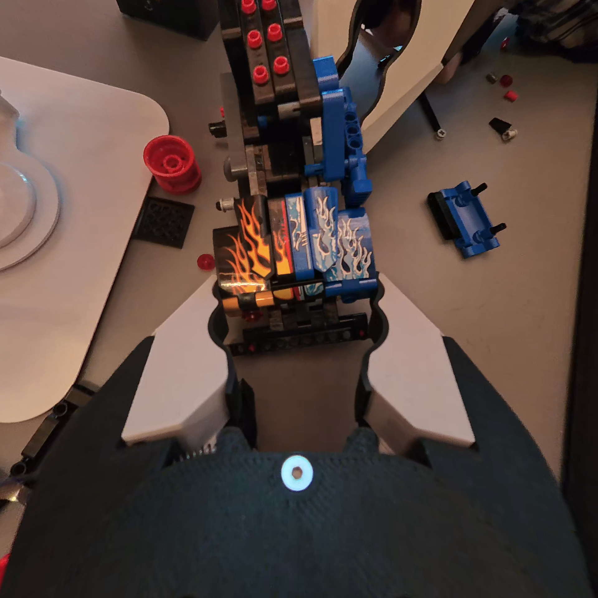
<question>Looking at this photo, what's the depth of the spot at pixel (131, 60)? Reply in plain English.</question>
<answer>Maybe 193 mm.</answer>
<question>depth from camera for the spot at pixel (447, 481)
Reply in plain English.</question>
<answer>Close to 51 mm.</answer>
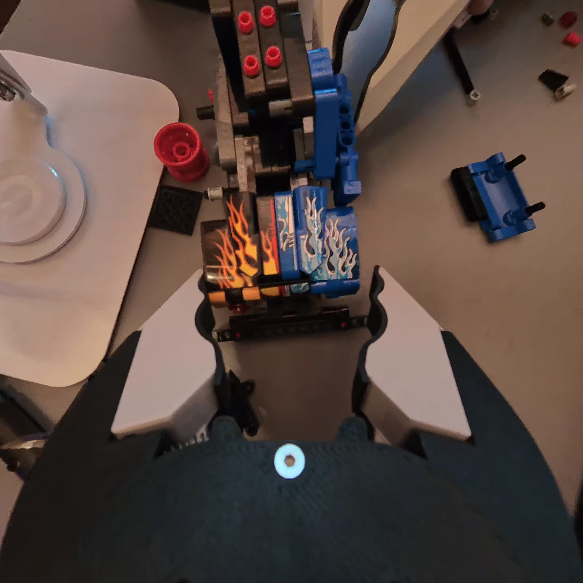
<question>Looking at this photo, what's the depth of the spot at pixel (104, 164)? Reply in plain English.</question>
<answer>Maybe 176 mm.</answer>
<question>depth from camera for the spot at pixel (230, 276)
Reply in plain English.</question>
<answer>Close to 112 mm.</answer>
